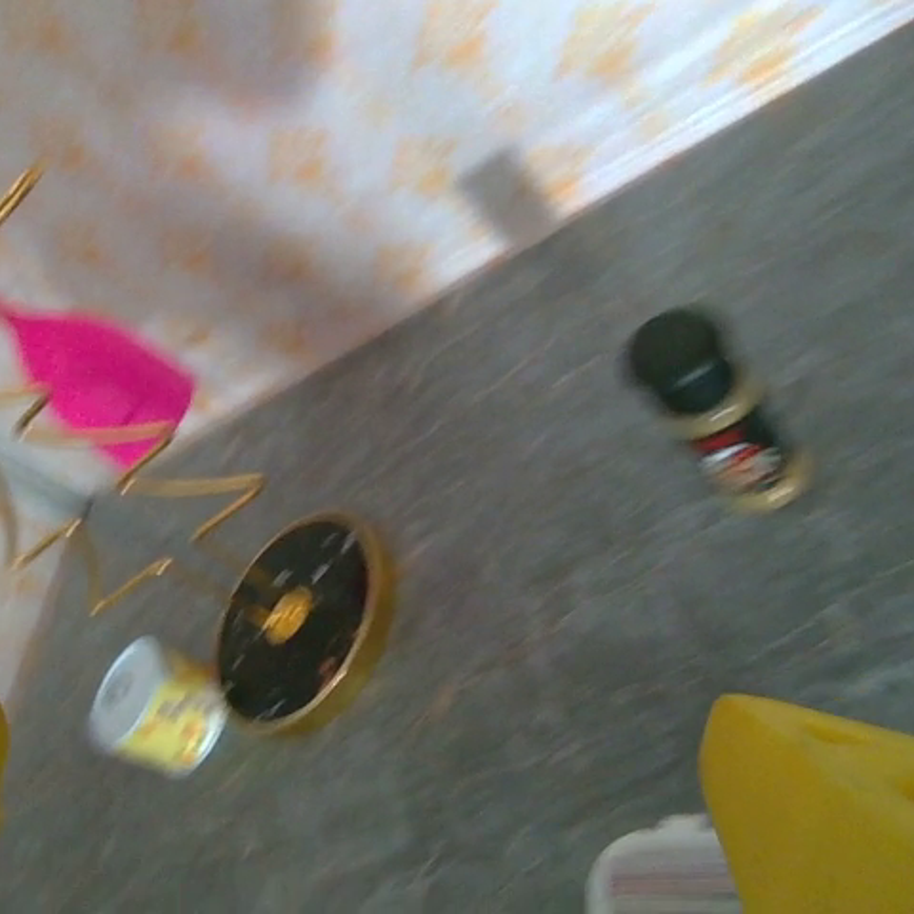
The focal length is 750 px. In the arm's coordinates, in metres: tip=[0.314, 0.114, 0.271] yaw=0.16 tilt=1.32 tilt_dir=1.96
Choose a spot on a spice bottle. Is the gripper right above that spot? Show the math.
Spice bottle: pixel (709, 398)
Where the gripper would land: right of the picture
Error right in the picture ≈ 0.035 m (measured parallel to the ground, though from here the point appears left of the landing spot)
Error up in the picture ≈ 0.178 m
Picture right, in the arm's axes = (cos(yaw), sin(yaw)) = (cos(0.16), sin(0.16)) = (0.987, 0.159)
Picture up, in the arm's axes = (-sin(yaw), cos(yaw)) = (-0.159, 0.987)
Move = error right × picture right + error up × picture up = 0.035 × (0.987, 0.159) + 0.178 × (-0.159, 0.987) = (0.006, 0.181) m
New position = tip + move = (0.314, 0.114) + (0.006, 0.181) = (0.320, 0.295) m
Distance to move = √(0.006² + 0.181²) = 0.181 m
Lined up (within 0.02 m)? 0.181 ≥ 0.02, so no
